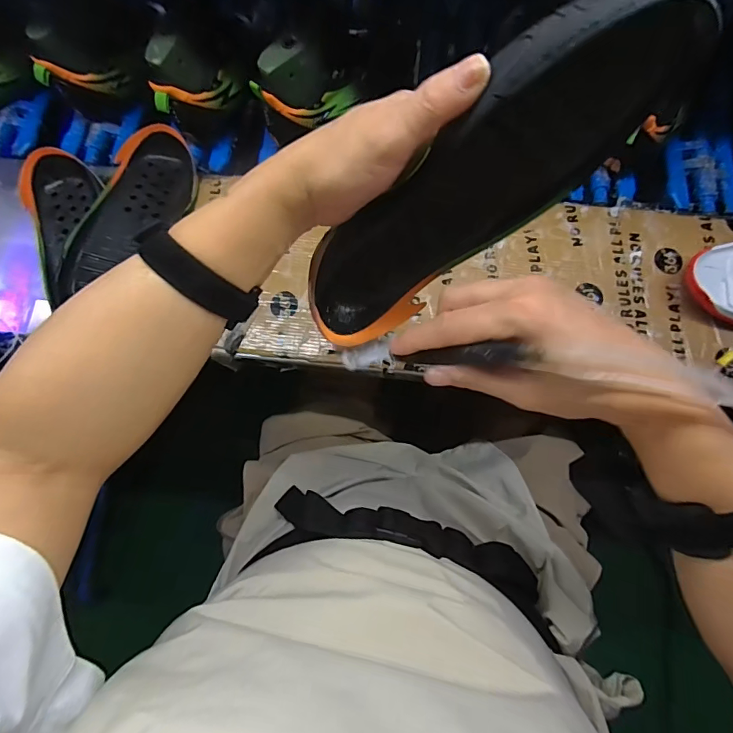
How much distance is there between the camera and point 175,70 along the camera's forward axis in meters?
0.492

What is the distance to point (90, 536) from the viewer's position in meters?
1.052

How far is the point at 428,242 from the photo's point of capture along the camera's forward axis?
32.4cm

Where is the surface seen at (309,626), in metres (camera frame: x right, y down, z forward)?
(-0.034, 0.154, 0.282)

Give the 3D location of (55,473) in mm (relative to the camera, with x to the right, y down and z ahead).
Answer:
(-173, 58, 255)

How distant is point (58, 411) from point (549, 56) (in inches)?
11.76

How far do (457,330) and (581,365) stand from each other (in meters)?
0.067

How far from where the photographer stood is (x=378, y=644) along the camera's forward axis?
0.272 meters

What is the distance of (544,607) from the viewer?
0.415 meters

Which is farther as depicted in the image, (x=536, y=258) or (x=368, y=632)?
(x=536, y=258)

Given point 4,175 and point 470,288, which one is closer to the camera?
point 470,288

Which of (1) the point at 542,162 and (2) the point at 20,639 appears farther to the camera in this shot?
(1) the point at 542,162

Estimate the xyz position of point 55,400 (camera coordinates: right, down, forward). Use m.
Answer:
(-0.165, 0.017, 0.242)

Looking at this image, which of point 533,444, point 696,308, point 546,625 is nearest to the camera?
point 546,625

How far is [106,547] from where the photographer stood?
3.530ft

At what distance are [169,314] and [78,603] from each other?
107.1cm

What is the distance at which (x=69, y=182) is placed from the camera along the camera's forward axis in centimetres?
53.2

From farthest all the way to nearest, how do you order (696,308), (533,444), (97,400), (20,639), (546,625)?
(533,444) → (696,308) → (546,625) → (97,400) → (20,639)

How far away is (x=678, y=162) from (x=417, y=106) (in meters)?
0.551

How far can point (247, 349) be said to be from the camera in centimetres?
51.6

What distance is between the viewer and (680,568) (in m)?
0.304

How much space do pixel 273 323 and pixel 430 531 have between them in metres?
0.283

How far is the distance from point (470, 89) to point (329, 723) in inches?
11.79
